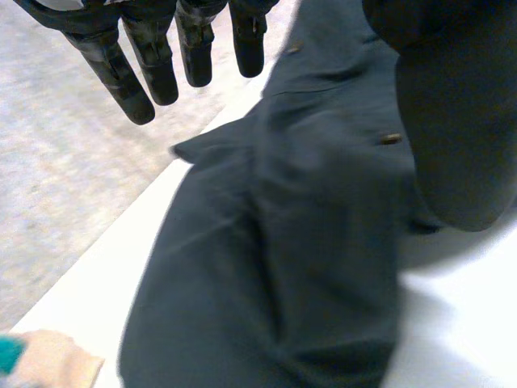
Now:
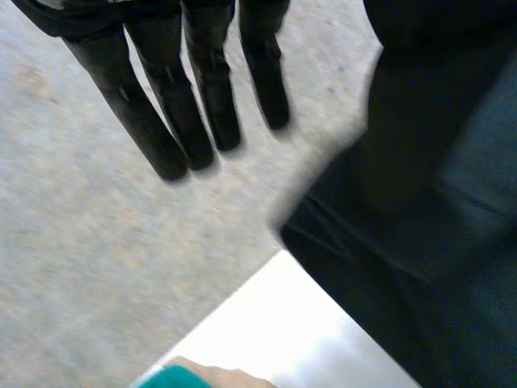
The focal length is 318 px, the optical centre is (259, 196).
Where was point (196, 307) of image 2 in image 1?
[32, 289]
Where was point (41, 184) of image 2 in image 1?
out of view
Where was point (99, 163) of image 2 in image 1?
out of view
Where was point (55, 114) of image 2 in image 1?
out of view
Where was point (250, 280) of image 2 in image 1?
[81, 258]
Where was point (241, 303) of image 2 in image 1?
[72, 278]
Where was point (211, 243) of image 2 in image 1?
[36, 233]
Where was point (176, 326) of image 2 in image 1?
[13, 308]
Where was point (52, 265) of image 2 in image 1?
out of view
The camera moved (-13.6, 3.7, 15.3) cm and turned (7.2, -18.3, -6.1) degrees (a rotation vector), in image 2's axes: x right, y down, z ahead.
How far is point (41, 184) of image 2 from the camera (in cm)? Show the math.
Same point in image 1: out of view, so can't triangulate
Depth ~ 41.0 cm
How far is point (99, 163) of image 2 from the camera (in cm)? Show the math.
Same point in image 1: out of view, so can't triangulate
Depth ~ 43.1 cm
